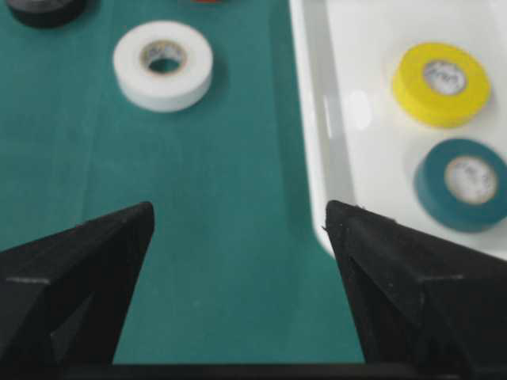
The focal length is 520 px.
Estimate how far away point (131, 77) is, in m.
0.38
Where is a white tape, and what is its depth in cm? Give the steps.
Pixel: (168, 91)
Endpoints: (114, 66), (211, 66)
Apparent span = 211 − 114 = 97 px
True span ≈ 7.3 cm
Distance from the camera = focal length × true span / apparent span = 520 × 7.3 / 97 = 39.1 cm
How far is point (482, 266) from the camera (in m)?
0.10
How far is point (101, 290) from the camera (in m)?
0.13
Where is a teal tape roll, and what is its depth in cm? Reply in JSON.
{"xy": [462, 176], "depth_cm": 37.8}
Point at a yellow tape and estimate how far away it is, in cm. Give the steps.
Pixel: (440, 85)
Endpoints: (399, 64), (482, 106)
Apparent span = √((482 − 399)² + (106 − 64)²) = 93 px
True span ≈ 7.1 cm
Distance from the camera = focal length × true span / apparent span = 520 × 7.1 / 93 = 39.7 cm
